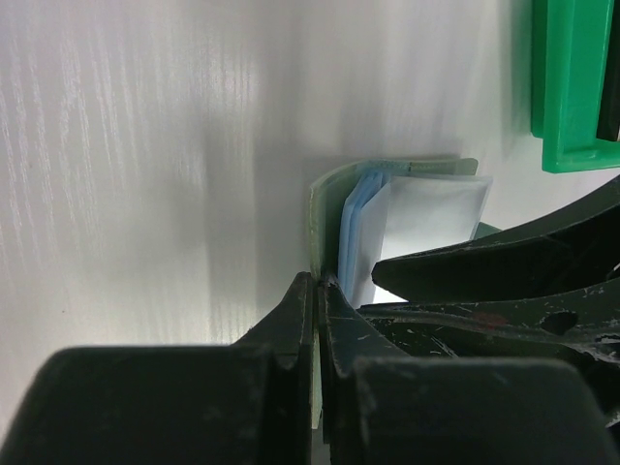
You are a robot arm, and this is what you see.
does the camera sit more than 30 cm from the point at (583, 276)
Write 1 for yes and 0 for no. Answer: 0
Of the point at (557, 127) and the point at (556, 304), which is a longer way from the camera? Answer: the point at (557, 127)
What is the distance between the camera and the point at (365, 56), in centimeters? Answer: ~16.9 cm
In this picture, how far from the camera is the point at (426, 232), in centimeters? Answer: ~21.6 cm
The point at (505, 183): less than 50 cm from camera? Write 1 for yes and 0 for no. Answer: 1
